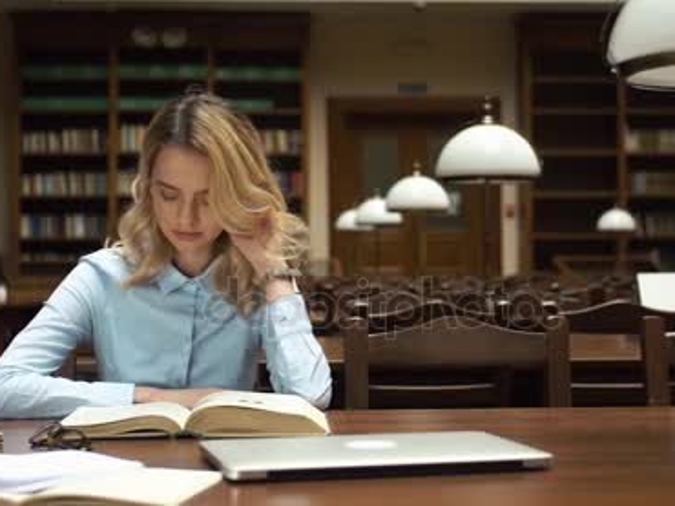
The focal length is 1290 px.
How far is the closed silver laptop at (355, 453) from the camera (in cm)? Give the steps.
Edges: (206, 460), (541, 449)
True size ≈ 36.9 cm
Size in the image = √((541 - 206)² + (460 - 449)²) = 335 px
Depth = focal length · true size / size in the image = 1290 · 36.9 / 335 = 142.1 cm
